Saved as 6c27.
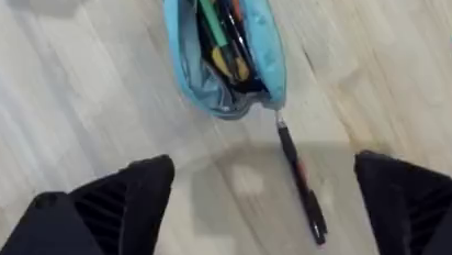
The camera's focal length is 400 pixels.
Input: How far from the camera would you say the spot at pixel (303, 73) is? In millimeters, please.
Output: 410
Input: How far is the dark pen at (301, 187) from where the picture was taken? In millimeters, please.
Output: 408
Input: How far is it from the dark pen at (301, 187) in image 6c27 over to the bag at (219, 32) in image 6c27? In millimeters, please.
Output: 174
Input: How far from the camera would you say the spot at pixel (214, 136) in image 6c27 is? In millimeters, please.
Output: 416
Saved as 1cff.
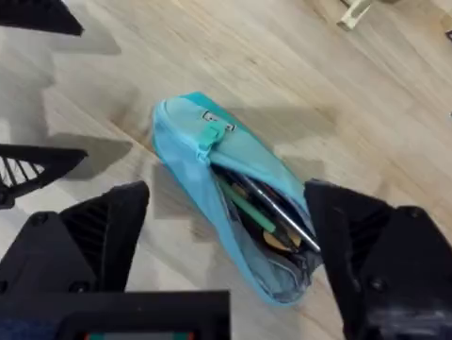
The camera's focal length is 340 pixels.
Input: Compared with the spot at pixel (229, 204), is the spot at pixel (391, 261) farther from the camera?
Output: no
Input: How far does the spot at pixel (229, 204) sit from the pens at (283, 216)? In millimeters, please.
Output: 58
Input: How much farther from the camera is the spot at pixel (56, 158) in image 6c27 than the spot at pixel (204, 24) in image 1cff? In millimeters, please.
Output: 61
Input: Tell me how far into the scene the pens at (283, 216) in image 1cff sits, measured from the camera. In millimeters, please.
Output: 342
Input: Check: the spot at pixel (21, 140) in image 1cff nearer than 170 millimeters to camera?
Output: no
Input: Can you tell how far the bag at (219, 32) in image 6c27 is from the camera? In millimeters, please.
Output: 377
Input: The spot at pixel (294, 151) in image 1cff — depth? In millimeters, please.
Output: 382
